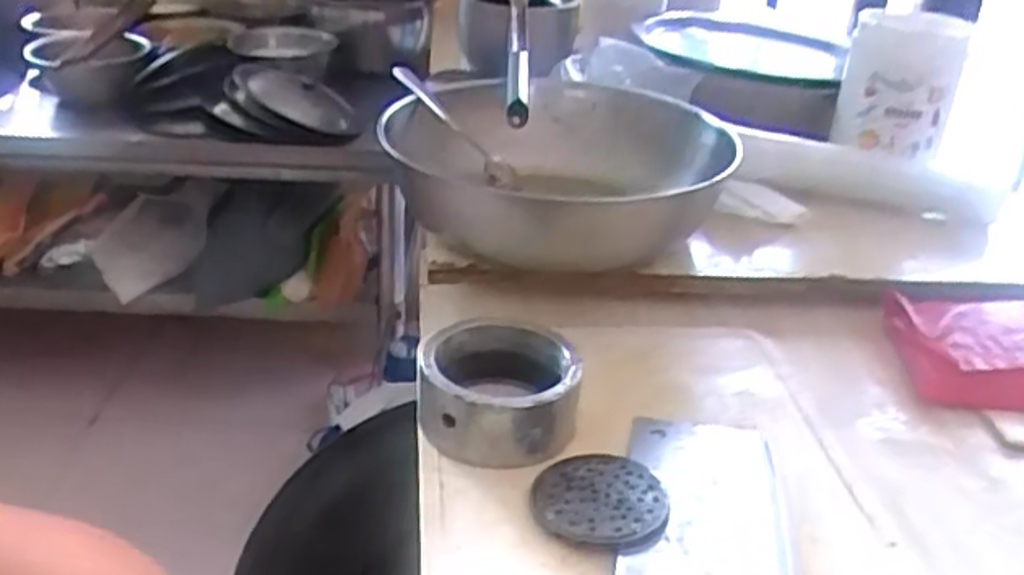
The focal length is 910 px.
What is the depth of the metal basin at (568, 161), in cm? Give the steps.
Opposite edges: (381, 148), (743, 148)
True span ≈ 32.6 cm
Span in pixels = 743 − 381 = 362 px
Depth = focal length × true span / span in pixels = 910 × 32.6 / 362 = 82.0 cm
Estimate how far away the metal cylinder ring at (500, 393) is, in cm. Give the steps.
Opposite edges: (417, 393), (579, 393)
True span ≈ 10.6 cm
Span in pixels = 579 − 417 = 162 px
Depth = focal length × true span / span in pixels = 910 × 10.6 / 162 = 59.5 cm
